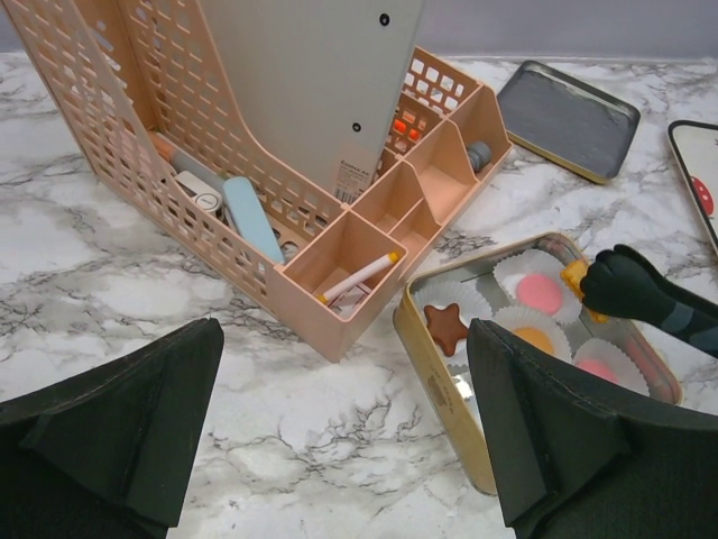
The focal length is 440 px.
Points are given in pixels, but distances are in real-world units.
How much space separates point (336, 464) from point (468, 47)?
0.61m

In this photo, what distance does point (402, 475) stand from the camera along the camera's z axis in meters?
0.35

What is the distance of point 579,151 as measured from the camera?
1.900 ft

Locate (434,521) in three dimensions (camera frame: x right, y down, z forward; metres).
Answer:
(0.055, 0.188, 0.332)

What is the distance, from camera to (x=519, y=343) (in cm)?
11.6

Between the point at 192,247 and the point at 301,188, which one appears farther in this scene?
the point at 192,247

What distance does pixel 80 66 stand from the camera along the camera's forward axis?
0.30 m

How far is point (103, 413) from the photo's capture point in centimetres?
8.3

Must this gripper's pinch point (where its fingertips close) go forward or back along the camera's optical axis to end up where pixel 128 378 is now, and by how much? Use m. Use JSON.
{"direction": "back", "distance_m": 0.057}

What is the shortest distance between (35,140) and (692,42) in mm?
975

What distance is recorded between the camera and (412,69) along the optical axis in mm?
524

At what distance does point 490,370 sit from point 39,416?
0.10m

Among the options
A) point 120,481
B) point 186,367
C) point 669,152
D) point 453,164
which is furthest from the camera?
point 669,152

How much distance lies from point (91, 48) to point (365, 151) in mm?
208

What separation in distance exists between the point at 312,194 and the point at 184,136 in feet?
0.56

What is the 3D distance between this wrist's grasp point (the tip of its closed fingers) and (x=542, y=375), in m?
0.07

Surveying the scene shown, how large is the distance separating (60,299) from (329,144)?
0.27m

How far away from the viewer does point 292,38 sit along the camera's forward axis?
0.35 metres

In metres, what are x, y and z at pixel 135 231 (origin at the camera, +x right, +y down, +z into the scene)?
(-0.221, -0.042, 0.425)

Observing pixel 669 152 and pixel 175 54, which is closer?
pixel 175 54

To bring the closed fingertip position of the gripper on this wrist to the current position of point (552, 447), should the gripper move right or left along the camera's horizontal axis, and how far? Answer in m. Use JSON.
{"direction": "right", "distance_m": 0.044}

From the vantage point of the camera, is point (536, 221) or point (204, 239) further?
point (536, 221)

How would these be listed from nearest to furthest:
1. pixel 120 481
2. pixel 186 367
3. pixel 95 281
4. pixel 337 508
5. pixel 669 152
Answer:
1. pixel 120 481
2. pixel 186 367
3. pixel 337 508
4. pixel 95 281
5. pixel 669 152

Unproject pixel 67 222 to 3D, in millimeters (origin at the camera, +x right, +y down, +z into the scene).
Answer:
(-284, -50, 420)

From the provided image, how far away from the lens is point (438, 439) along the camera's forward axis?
364 millimetres

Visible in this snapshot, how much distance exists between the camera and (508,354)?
110 mm

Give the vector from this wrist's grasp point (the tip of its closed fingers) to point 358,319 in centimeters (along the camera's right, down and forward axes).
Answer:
(0.4, 1.5, 18.6)
